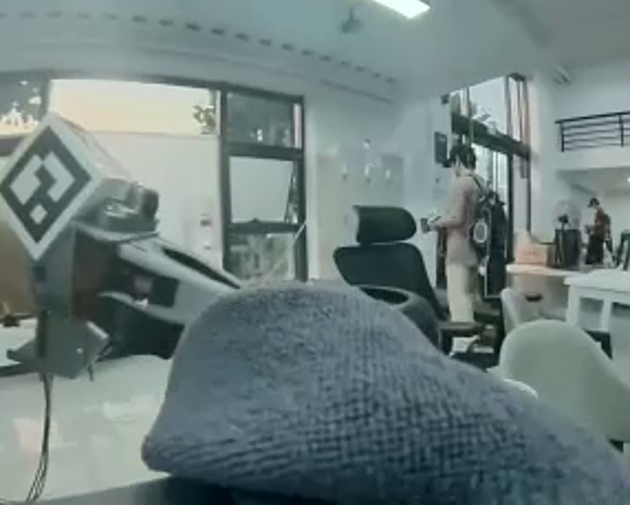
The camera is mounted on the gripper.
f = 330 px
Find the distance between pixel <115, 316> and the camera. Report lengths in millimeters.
About 209 millimeters.
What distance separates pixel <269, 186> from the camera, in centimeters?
About 375 centimeters.
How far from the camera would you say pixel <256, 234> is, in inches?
About 147 inches.
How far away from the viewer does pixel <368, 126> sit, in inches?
About 159 inches.
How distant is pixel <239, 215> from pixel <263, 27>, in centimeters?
About 189 centimeters.
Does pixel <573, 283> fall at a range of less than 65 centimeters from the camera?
No.
